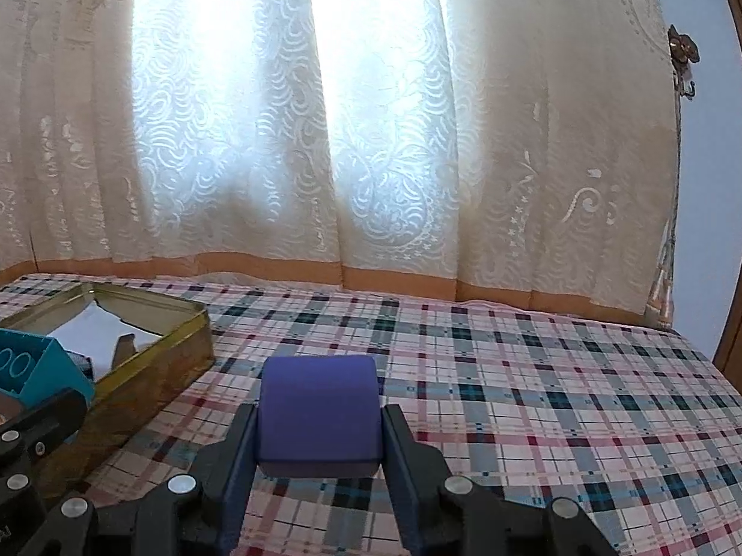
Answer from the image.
How far should the jaws open to grab the purple block?
A) 2.2 cm
B) 3.8 cm
Answer:
B
Which one is closer up, the purple block or the plaid bedspread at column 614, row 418?
A) the purple block
B) the plaid bedspread
Answer:
A
